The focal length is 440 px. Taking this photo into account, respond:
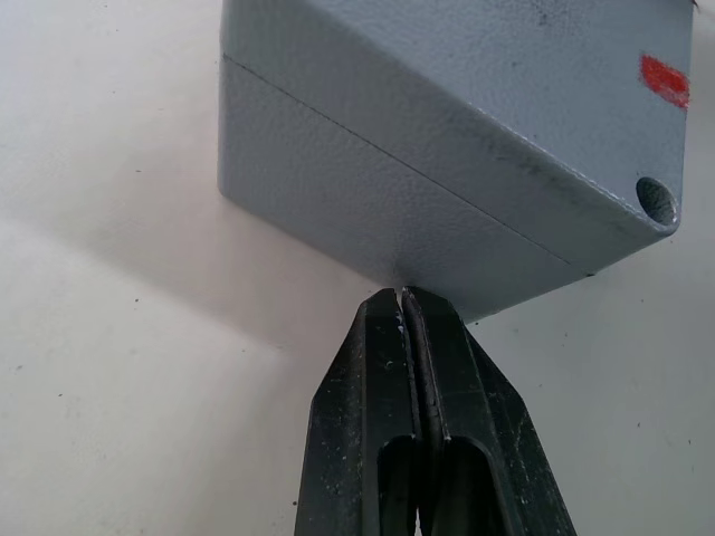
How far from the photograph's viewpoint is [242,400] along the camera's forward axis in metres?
0.090

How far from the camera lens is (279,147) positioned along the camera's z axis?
0.074 metres

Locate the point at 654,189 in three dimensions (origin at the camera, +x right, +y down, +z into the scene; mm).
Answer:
(45, -12, 65)

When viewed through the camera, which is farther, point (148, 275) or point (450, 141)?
point (148, 275)

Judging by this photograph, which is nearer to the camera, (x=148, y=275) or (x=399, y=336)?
(x=399, y=336)

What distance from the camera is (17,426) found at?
7.8 cm

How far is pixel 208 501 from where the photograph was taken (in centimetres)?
8.1

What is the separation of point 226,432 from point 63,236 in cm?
5.4

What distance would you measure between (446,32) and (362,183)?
26 mm

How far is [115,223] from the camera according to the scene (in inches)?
3.77

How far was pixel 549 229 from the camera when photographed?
69 mm

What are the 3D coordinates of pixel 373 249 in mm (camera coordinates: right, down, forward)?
(3, -4, 91)

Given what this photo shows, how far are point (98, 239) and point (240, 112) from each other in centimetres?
4.8

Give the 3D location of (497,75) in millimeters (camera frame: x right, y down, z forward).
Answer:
(20, -28, 63)

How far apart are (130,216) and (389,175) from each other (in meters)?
0.062

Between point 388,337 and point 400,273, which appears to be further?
point 400,273

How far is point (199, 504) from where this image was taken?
8.0cm

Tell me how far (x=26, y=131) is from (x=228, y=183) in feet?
0.160

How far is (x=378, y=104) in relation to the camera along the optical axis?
0.062 metres

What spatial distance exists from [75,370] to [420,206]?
7.3 cm

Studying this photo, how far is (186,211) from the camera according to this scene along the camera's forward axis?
10.0 centimetres
